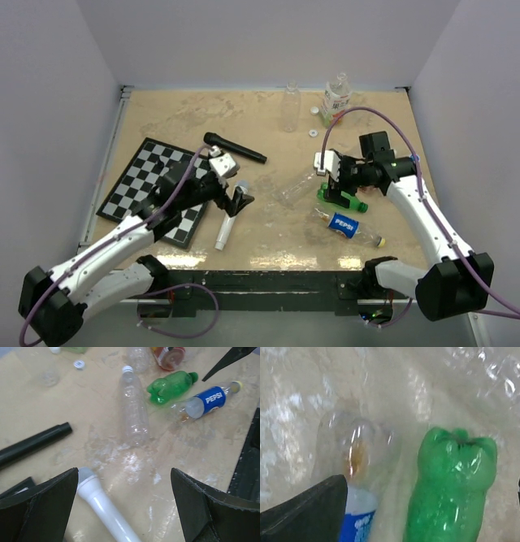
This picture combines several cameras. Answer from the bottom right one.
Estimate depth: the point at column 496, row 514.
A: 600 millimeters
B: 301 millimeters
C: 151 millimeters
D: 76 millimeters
B
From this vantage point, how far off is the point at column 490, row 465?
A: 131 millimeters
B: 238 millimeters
B
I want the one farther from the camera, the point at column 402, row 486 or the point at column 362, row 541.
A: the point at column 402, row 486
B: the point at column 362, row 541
A
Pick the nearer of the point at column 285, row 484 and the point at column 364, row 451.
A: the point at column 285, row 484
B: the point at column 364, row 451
B
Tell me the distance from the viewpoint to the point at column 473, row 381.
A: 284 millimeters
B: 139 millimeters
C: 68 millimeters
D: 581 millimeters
A
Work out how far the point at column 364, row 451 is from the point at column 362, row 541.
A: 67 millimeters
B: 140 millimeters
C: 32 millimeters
A
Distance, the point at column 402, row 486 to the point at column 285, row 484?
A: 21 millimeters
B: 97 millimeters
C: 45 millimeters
B
